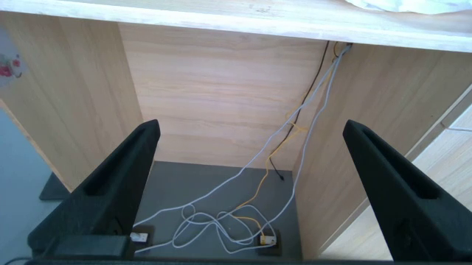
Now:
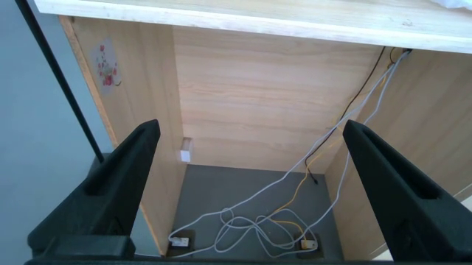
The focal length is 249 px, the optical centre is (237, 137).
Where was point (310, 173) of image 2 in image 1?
[275, 169]
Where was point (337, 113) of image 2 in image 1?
[293, 109]
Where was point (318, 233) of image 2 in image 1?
[278, 229]
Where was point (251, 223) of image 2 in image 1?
[211, 219]
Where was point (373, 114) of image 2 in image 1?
[322, 108]
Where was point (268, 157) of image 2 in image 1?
[233, 153]
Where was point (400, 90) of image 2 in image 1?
[343, 84]
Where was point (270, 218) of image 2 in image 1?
[231, 214]
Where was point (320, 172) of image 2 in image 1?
[286, 169]
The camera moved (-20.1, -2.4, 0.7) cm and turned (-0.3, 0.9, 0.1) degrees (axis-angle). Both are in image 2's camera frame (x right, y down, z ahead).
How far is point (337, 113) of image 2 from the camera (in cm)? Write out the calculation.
Same point in image 1: (293, 109)
Lens distortion: small
Without the rotation = (293, 109) rotated by (0.3, -0.9, -0.1) degrees = (289, 108)
Disparity in x = 289 - 337 = -48 px
Pixels from centre = 289 - 237 = 52 px
Depth = (focal length * move right - pixels from centre * move ahead) / disparity = (249 * (-20.1) - 52 * 0.7) / (-48) = (-5004.9 - 36.4) / (-48) = -5041.3 / (-48) = 105.0 cm
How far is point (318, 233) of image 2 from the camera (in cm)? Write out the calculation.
Same point in image 1: (278, 229)
Lens distortion: small
Without the rotation = (278, 229) rotated by (0.3, -0.9, -0.1) degrees = (274, 227)
Disparity in x = 274 - 318 = -44 px
Pixels from centre = 274 - 237 = 37 px
Depth = (focal length * move right - pixels from centre * move ahead) / disparity = (249 * (-20.1) - 37 * 0.7) / (-44) = (-5004.9 - 25.9) / (-44) = -5030.8 / (-44) = 114.3 cm
